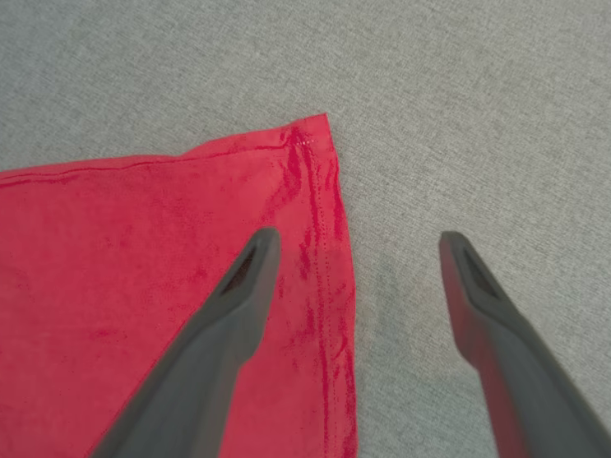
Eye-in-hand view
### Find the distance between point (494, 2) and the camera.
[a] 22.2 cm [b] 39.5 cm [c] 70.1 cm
[a] 22.2 cm

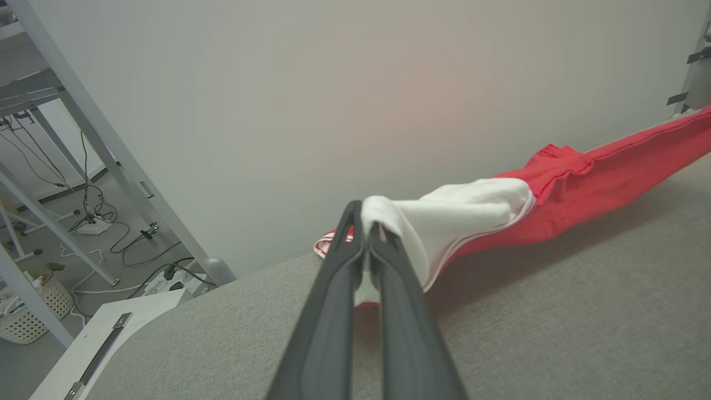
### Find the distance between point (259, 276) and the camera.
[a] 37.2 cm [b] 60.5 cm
[a] 37.2 cm

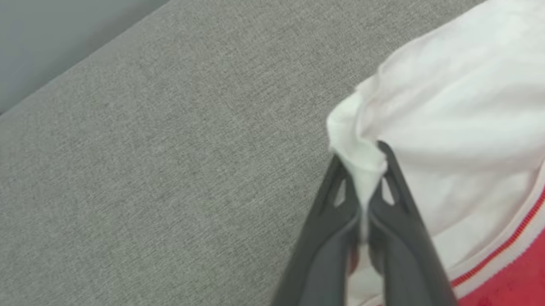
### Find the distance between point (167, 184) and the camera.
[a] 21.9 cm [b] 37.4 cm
[a] 21.9 cm

